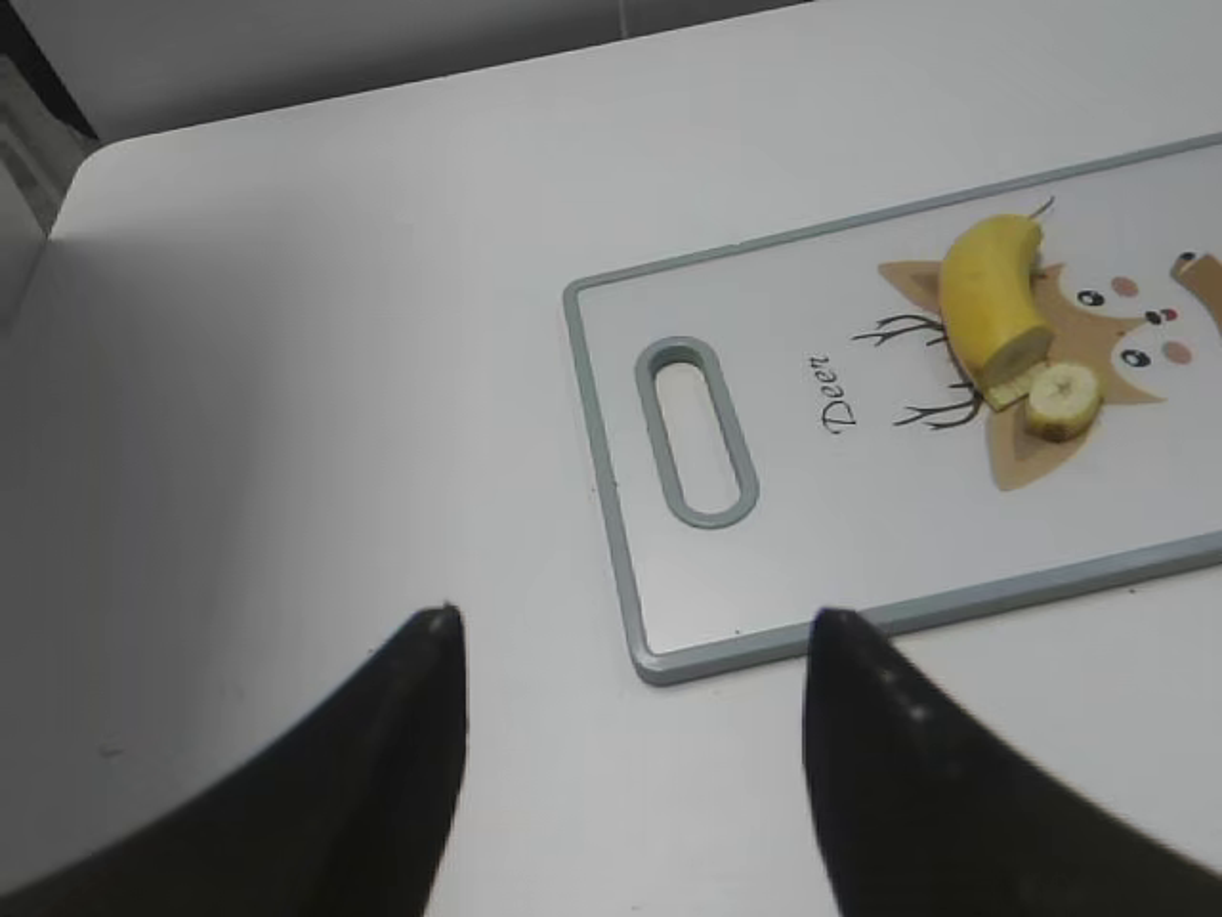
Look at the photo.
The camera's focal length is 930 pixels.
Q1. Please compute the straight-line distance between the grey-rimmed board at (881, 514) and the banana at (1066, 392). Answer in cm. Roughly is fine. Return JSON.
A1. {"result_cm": 9}

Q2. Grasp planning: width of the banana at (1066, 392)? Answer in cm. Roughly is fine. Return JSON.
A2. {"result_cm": 3}

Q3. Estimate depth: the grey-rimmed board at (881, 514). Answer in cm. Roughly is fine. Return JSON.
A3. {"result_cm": 37}

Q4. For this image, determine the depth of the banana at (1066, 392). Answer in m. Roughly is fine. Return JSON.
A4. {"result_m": 0.38}

